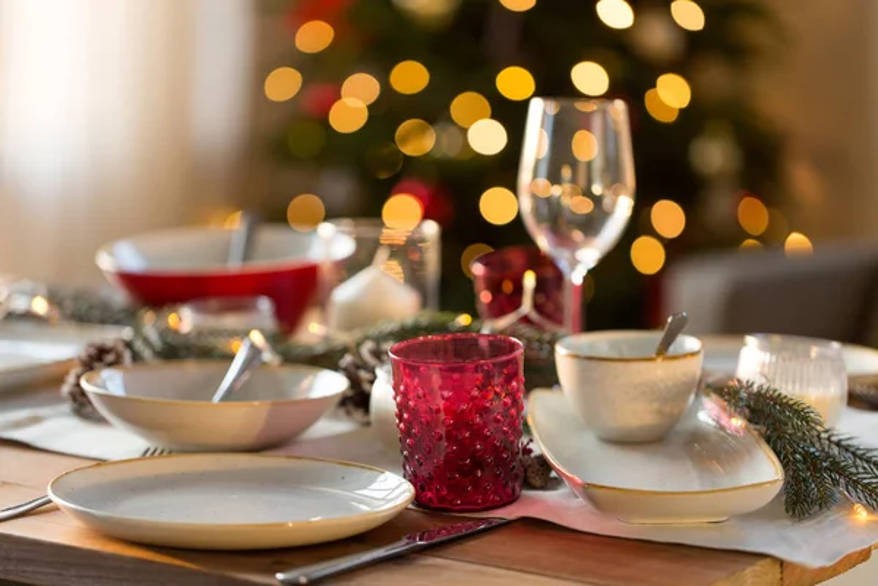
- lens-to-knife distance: 4.2 ft.
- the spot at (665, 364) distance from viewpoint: 4.7 ft.
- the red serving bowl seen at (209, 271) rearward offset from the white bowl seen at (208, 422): 1.7 ft.
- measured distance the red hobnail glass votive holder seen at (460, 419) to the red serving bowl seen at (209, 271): 2.2 ft.
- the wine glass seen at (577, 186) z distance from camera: 5.6 ft.
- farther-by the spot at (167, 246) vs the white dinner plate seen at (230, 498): 2.7 ft.
